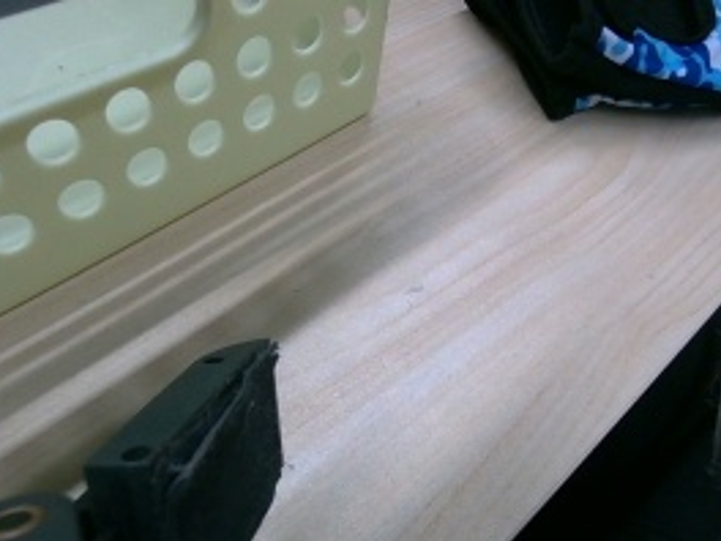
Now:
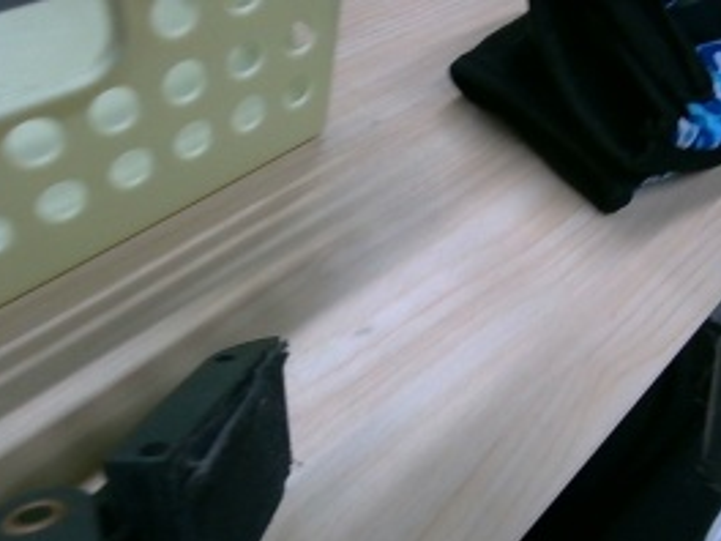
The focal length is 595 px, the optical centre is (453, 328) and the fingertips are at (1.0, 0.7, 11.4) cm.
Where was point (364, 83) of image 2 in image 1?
[410, 64]
